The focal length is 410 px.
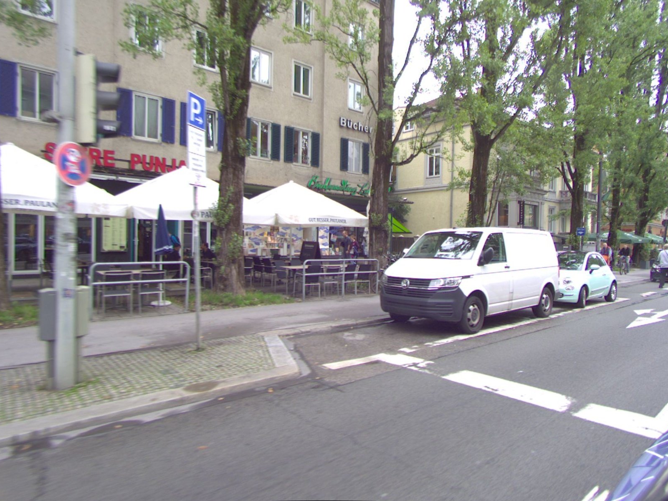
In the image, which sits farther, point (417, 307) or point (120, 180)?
point (120, 180)

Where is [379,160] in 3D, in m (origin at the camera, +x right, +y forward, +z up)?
(1.51, 13.75, 2.88)

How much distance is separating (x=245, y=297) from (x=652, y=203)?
36.4 meters

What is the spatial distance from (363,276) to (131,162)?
8.48m

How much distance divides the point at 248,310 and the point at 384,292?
9.55 ft

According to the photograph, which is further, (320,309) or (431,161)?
(431,161)

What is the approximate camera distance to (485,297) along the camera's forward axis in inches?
305

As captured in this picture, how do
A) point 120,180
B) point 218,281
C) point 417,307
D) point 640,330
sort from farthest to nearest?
point 120,180, point 218,281, point 640,330, point 417,307

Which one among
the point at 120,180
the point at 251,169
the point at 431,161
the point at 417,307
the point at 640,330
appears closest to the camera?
the point at 417,307

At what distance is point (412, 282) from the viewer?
754 centimetres

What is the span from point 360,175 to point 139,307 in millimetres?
15567

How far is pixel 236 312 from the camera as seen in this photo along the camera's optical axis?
849cm

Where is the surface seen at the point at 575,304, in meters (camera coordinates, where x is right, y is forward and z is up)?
(6.42, 11.19, -1.39)

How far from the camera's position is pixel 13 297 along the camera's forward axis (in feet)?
30.0

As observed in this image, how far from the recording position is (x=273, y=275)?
12460mm

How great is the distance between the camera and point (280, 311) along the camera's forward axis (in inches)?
347

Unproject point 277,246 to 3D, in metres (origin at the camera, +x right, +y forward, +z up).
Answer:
(-2.53, 18.66, 0.18)

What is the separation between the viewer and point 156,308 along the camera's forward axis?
8642 mm

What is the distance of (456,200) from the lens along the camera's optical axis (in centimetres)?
2973

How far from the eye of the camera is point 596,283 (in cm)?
1147

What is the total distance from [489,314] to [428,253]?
1.61 metres

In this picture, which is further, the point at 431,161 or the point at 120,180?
the point at 431,161

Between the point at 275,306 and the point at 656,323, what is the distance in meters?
7.94
